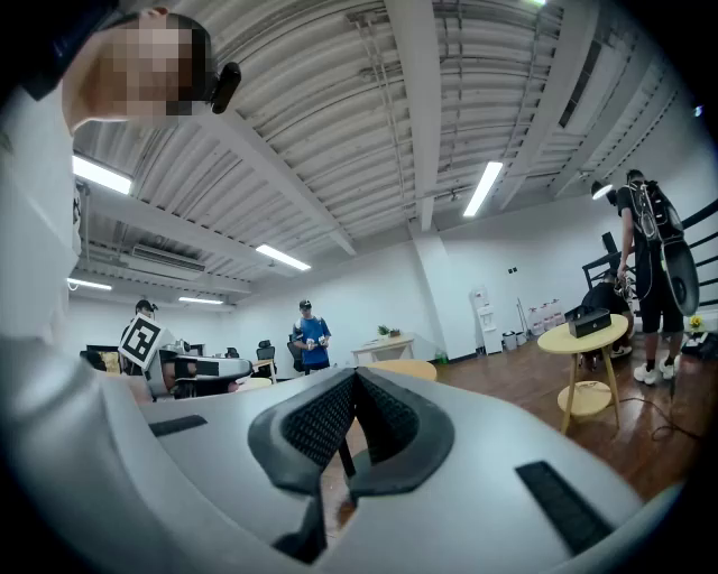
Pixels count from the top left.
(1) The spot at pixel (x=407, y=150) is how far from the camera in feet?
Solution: 5.9 ft.
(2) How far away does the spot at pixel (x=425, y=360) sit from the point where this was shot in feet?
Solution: 10.3 ft.
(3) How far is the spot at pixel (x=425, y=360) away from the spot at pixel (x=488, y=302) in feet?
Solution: 5.5 ft.
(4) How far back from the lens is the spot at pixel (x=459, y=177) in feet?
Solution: 7.6 ft.
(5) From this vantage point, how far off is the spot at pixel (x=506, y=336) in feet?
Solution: 7.8 ft.
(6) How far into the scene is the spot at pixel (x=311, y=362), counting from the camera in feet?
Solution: 7.6 ft.
